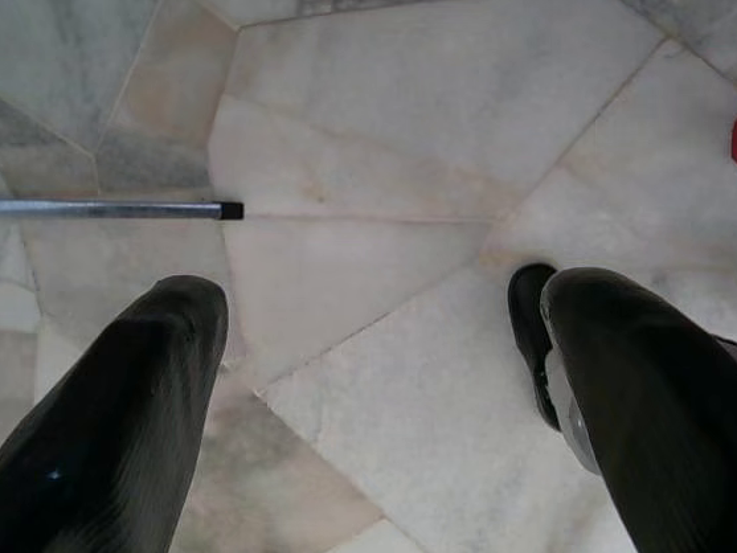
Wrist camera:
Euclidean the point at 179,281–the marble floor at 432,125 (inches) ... 23
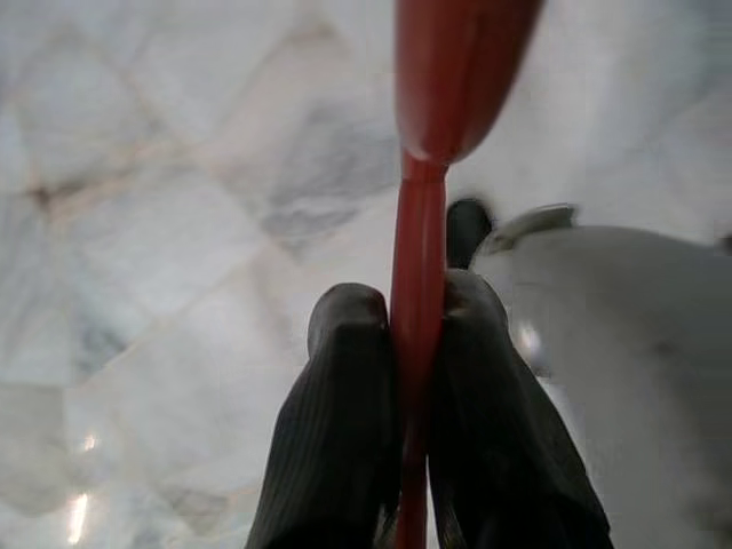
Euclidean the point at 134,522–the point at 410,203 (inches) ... 39
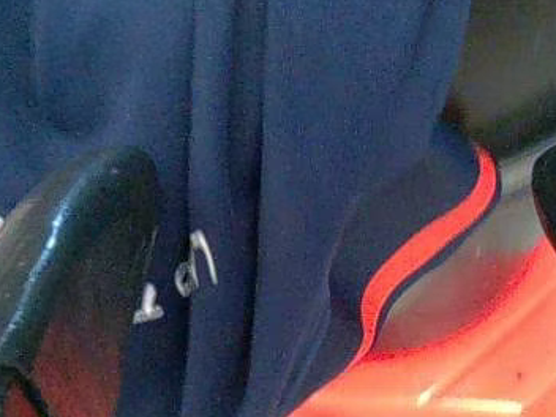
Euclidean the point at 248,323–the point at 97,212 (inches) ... 2
